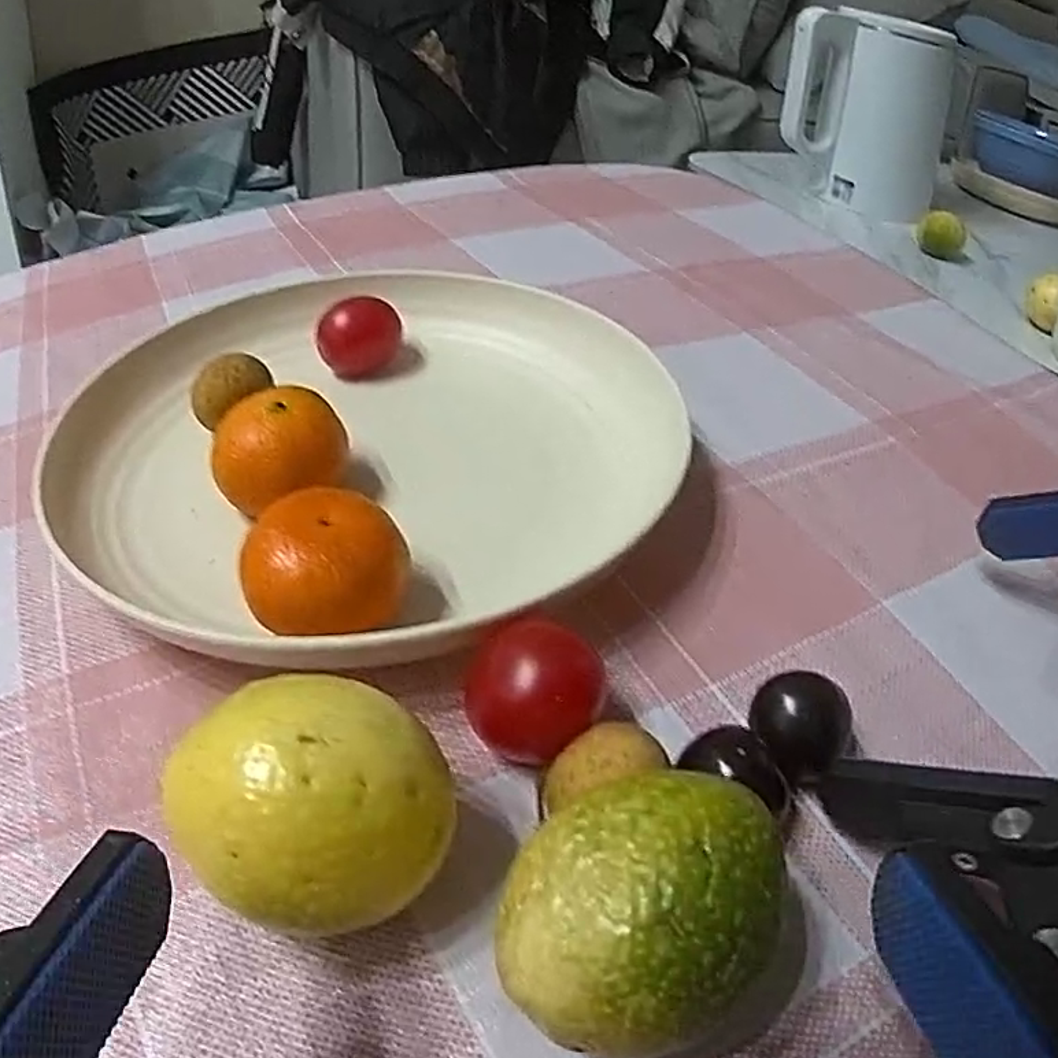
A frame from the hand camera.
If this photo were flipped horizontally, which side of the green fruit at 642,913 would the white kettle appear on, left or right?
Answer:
left
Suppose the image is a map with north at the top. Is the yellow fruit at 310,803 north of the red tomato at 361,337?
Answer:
no
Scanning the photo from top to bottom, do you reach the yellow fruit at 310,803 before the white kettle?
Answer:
no
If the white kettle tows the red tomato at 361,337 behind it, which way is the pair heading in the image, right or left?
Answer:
right
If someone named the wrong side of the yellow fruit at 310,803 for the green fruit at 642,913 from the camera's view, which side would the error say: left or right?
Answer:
left
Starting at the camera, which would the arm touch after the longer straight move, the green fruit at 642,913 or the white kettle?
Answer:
the white kettle
